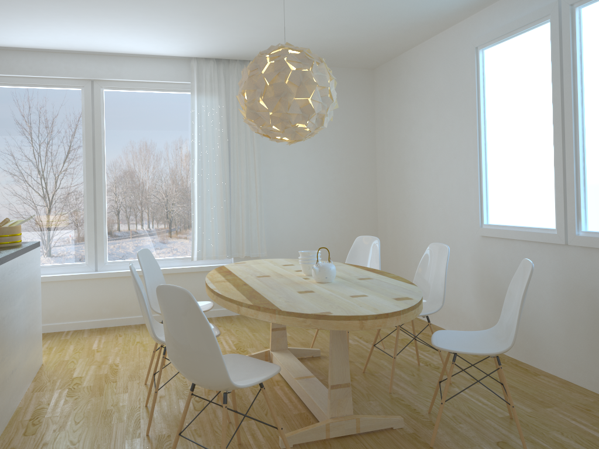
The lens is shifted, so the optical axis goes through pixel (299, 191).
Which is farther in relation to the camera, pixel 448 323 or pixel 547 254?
pixel 448 323

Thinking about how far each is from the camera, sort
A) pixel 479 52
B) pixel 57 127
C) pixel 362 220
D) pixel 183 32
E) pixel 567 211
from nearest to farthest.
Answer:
pixel 567 211
pixel 479 52
pixel 183 32
pixel 57 127
pixel 362 220

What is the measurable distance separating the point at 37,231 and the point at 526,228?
438cm

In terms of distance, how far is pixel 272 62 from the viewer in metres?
3.08

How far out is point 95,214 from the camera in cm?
521

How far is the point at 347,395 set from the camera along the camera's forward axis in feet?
8.91

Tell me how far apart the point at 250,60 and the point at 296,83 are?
2.66m

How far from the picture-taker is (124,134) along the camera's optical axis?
17.3 ft

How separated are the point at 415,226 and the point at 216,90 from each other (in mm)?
2482

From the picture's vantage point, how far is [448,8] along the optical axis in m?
4.08

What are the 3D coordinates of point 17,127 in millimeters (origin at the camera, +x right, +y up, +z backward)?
(-2723, 619, -4995)

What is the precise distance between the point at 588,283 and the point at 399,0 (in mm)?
2363

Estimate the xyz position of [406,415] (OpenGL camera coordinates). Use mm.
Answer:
(601, -1261, -2912)

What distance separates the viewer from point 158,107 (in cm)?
539

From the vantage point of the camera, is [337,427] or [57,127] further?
[57,127]

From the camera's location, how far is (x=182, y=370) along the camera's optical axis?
225cm

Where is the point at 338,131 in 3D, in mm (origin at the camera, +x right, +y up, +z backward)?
(442, 683, -5885)

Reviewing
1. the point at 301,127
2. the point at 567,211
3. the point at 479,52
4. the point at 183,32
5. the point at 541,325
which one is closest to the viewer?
the point at 301,127

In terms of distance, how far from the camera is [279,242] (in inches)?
223

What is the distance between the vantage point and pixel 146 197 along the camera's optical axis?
17.5ft

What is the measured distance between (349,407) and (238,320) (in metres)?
2.69

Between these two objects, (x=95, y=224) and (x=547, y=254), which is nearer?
(x=547, y=254)

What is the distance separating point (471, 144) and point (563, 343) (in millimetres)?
1687
